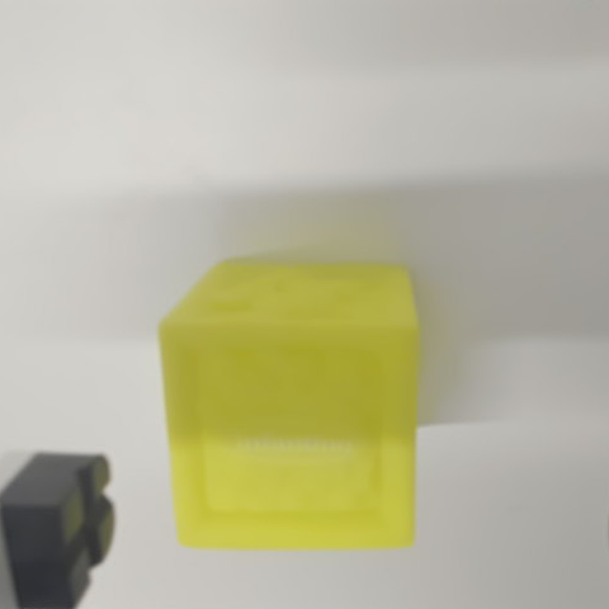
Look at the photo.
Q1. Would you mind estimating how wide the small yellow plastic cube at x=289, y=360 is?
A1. Approx. 5.5cm

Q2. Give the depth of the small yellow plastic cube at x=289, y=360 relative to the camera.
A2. Approx. 14.0cm

